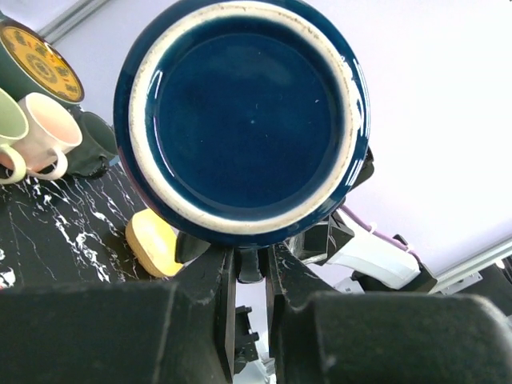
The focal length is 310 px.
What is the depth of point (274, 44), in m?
0.095
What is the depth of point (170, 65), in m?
0.093
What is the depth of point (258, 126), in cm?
10.0
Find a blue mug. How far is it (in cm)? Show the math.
Position in the image: (242, 119)
Opposite edges: (114, 124), (368, 124)
Size in the image = 368 - 114 = 254 px
Real size: about 7.9 cm
Distance from the camera = focal length * real size / size in the image = 310 * 7.9 / 254 = 9.6 cm
